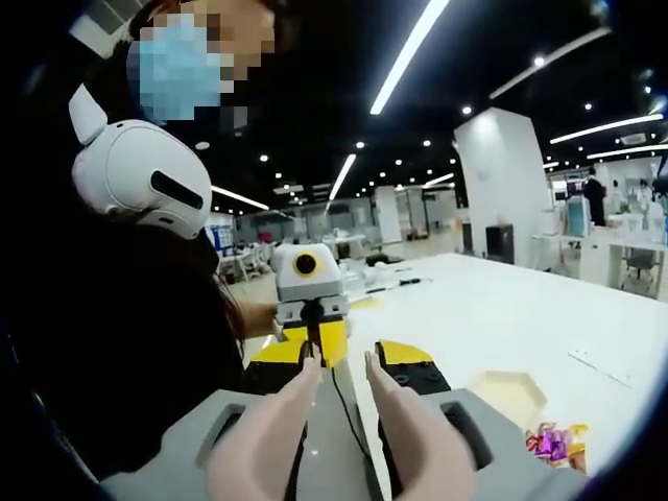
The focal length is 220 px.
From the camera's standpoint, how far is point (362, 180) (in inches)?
219.20

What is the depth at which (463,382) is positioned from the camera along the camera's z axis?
1.307 feet

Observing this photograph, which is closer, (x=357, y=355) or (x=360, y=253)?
(x=357, y=355)

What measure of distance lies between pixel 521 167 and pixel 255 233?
19.825 ft

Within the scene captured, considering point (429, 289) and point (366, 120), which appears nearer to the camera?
point (429, 289)

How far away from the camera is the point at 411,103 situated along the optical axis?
2537 millimetres

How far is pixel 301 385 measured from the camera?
69mm

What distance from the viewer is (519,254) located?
224.4cm

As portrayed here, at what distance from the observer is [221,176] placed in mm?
4370

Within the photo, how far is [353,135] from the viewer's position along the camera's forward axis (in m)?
3.526

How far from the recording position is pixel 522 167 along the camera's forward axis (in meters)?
2.110

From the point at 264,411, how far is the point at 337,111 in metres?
3.340

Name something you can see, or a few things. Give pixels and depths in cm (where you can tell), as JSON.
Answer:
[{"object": "white headset", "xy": [136, 172]}, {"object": "thin white strip", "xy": [605, 360]}, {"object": "shallow beige hexagonal container", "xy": [508, 392]}, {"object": "white table", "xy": [501, 313], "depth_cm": 64.8}]

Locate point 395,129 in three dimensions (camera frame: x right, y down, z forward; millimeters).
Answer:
(962, -2006, 3363)

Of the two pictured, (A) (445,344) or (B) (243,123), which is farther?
(B) (243,123)

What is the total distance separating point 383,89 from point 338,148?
2.259 m

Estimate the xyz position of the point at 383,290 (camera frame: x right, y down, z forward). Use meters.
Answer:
(0.253, 0.255, 1.233)

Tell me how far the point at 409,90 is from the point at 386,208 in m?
3.468
